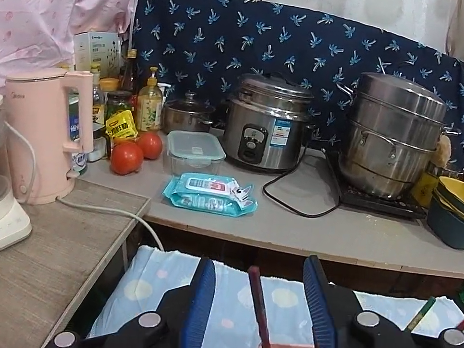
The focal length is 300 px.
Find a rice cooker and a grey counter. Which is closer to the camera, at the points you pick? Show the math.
Rice cooker: at (267, 125), depth ≈ 77.8 cm
Grey counter: at (305, 230), depth ≈ 63.9 cm
Depths: 63.9 < 77.8
Closer: grey counter
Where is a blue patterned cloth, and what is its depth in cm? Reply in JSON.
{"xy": [143, 297], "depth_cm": 39.2}
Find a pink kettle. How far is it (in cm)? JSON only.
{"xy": [41, 139], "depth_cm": 41.1}
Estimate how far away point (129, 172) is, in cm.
68.3
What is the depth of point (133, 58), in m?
0.85
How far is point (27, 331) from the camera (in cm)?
24.0
